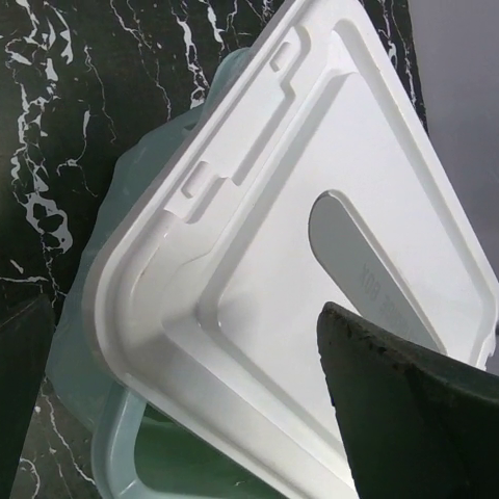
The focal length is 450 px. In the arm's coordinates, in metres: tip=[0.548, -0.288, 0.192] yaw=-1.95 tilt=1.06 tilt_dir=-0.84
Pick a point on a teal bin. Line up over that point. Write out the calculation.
Teal bin: pixel (155, 463)
Where the gripper would land: (173, 306)
Gap right in the image ≈ 0.015 m (measured in the arm's xy plane; from this camera angle, the point appears left of the landing spot)
Gap up in the image ≈ -0.069 m
Image right, in the arm's axes = (cos(yaw), sin(yaw)) = (cos(-1.95), sin(-1.95)) = (-0.370, -0.929)
Image up, in the arm's axes = (-sin(yaw), cos(yaw)) = (0.929, -0.370)
Move = gap right · image right + gap up · image up = 0.015 · (-0.370, -0.929) + (-0.069) · (0.929, -0.370) = (-0.070, 0.012) m
Goal = tip + move = (0.548, -0.288) + (-0.070, 0.012) = (0.478, -0.276) m
Length of the move = √((-0.070)² + 0.012²) = 0.071 m
Already lined up (within 0.02 m)? 0.071 ≥ 0.02, so no
